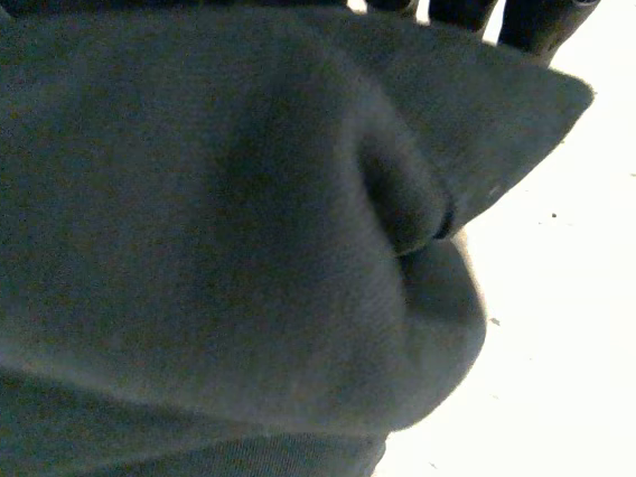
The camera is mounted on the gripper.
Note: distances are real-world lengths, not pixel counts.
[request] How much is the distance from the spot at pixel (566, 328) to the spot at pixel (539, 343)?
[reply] 1.4 inches
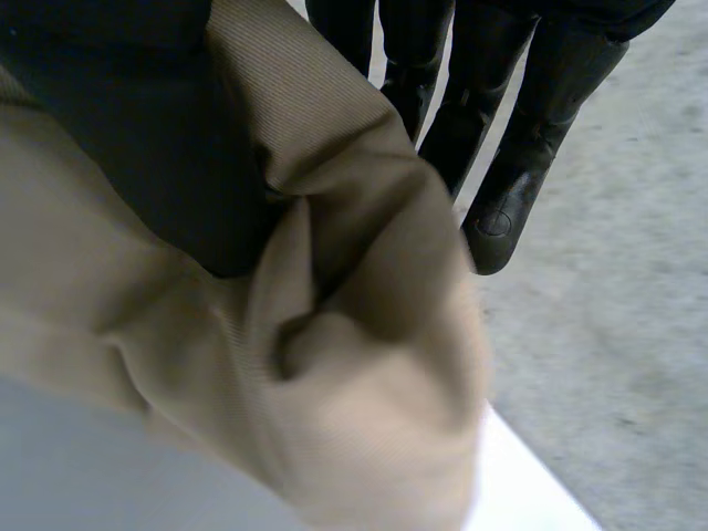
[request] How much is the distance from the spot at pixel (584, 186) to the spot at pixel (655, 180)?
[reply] 2.9 inches
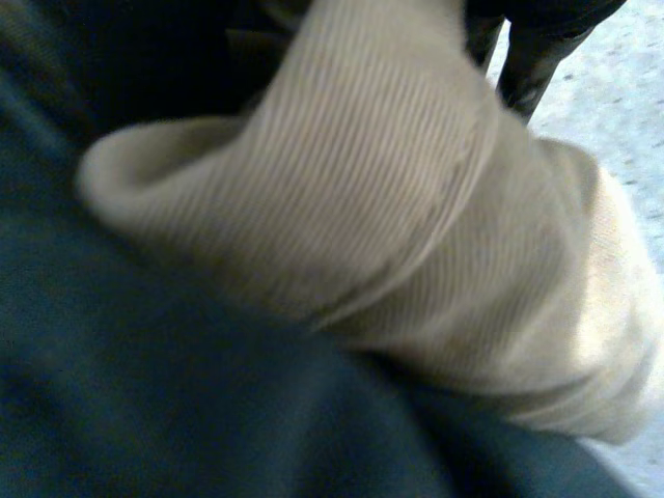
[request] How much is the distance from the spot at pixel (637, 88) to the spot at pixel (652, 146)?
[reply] 2.9 inches
